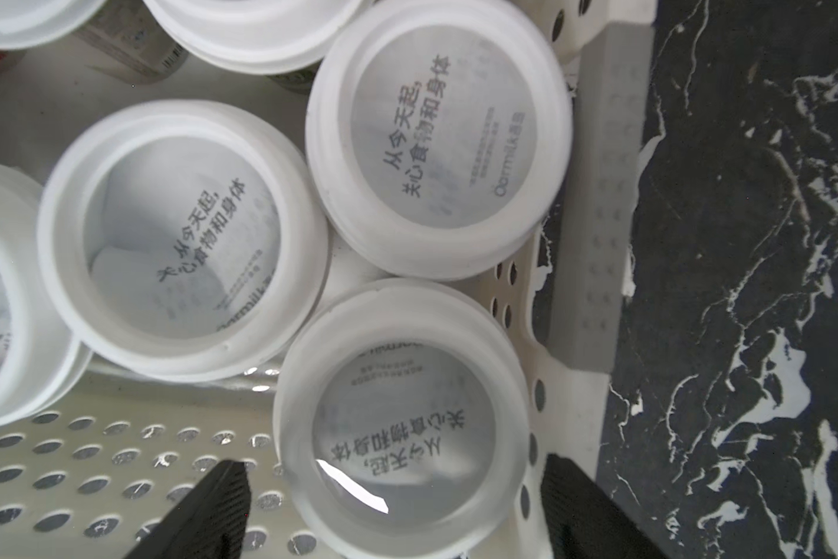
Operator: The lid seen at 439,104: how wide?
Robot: 68 millimeters.
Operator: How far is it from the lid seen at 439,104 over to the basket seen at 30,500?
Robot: 169 millimeters.
